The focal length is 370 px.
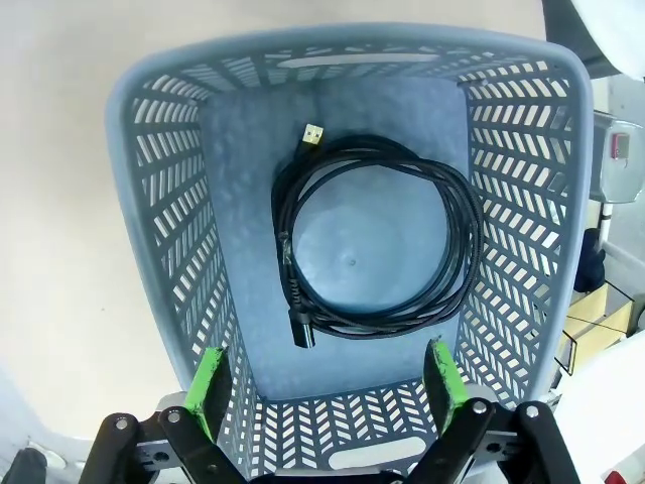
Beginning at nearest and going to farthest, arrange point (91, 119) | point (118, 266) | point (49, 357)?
1. point (91, 119)
2. point (118, 266)
3. point (49, 357)

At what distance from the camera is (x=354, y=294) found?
30.2 centimetres

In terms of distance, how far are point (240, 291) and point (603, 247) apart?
1761 mm

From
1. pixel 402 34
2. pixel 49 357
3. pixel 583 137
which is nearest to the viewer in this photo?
pixel 402 34

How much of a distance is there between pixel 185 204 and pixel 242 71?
82mm

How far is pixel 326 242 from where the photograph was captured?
0.922 feet

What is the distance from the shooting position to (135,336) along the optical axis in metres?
0.294

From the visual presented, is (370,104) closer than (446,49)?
No

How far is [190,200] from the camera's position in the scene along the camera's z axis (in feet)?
0.684

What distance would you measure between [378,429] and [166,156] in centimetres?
27.8

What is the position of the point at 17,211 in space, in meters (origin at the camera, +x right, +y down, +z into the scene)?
(-0.266, -0.033, 0.236)

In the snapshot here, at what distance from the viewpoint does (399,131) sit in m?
0.255

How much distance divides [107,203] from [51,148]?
6.8cm

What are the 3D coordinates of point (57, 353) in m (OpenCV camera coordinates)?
(-0.270, 0.106, 0.291)

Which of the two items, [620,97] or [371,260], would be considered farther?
[620,97]

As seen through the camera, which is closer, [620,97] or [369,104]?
[369,104]

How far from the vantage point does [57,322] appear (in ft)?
0.915

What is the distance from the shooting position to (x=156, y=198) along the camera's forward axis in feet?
0.511

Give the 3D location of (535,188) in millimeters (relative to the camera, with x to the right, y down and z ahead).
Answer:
(129, -37, 193)

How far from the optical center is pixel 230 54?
0.122 m

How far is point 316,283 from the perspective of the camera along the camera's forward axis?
0.294m

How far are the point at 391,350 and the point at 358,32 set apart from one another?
0.277 metres

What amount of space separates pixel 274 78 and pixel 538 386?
0.270 m
